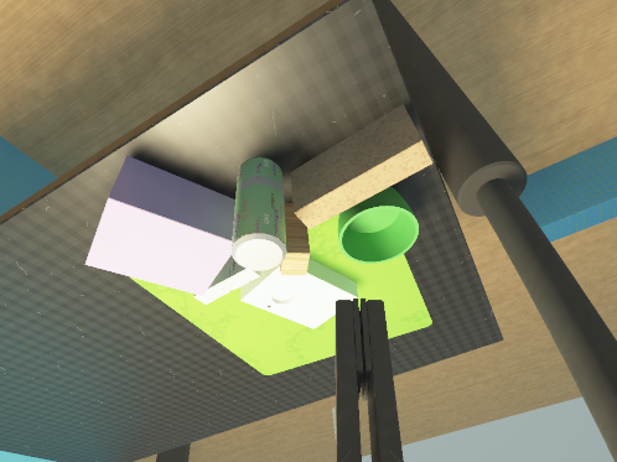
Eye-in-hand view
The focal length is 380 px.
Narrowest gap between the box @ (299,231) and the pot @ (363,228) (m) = 0.039
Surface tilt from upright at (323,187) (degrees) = 1
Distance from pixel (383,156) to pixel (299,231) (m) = 0.139
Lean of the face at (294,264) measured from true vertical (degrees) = 90
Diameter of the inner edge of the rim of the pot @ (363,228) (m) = 0.094
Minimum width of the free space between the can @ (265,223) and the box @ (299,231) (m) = 0.021
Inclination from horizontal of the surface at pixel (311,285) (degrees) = 0
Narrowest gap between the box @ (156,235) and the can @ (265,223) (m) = 0.021
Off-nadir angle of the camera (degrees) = 44
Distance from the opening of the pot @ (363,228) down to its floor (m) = 0.048
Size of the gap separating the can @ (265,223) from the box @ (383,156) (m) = 0.010
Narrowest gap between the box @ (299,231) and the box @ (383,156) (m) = 0.022
